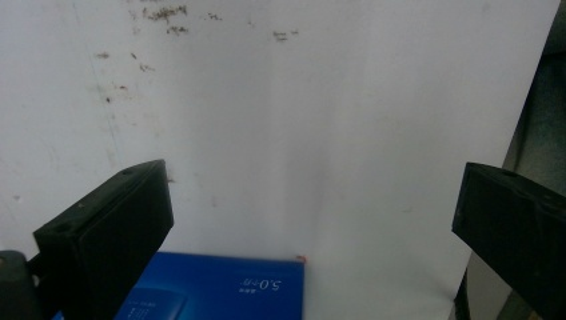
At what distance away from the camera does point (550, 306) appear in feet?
0.212

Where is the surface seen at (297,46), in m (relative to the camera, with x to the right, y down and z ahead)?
(0.009, -0.075, 0.189)

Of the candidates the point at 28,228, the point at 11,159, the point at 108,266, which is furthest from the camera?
the point at 28,228

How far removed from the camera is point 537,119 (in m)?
0.327

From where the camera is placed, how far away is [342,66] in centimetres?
19.2

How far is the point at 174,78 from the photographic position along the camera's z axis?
0.205 metres

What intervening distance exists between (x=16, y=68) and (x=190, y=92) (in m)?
0.131

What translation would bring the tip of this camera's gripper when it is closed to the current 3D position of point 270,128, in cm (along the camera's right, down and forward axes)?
(-1.9, -3.1, 10.1)

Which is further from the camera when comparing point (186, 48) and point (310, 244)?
point (310, 244)

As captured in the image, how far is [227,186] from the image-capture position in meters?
0.239

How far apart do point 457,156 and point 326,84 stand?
0.110m

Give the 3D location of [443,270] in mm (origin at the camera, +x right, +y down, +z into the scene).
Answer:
(143, 98, 256)

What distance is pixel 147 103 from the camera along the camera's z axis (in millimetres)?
215

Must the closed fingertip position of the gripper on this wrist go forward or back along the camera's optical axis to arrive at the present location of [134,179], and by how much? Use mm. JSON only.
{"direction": "back", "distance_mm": 36}

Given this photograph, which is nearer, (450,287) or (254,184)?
(254,184)

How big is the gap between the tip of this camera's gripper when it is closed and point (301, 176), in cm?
11.6

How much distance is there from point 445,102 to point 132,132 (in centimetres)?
23.0

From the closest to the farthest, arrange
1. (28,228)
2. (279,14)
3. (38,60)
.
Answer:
(279,14) < (38,60) < (28,228)

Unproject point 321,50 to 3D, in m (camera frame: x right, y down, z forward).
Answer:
(0.025, -0.072, 0.189)

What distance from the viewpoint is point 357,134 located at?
0.211 m

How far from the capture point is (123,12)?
190 mm

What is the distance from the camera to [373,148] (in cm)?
21.4

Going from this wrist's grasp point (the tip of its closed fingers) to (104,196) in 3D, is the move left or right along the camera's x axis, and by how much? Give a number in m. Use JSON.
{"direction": "left", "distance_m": 0.053}

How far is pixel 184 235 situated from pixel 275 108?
0.148 m

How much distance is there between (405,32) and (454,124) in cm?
7.3

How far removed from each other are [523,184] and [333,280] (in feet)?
0.747
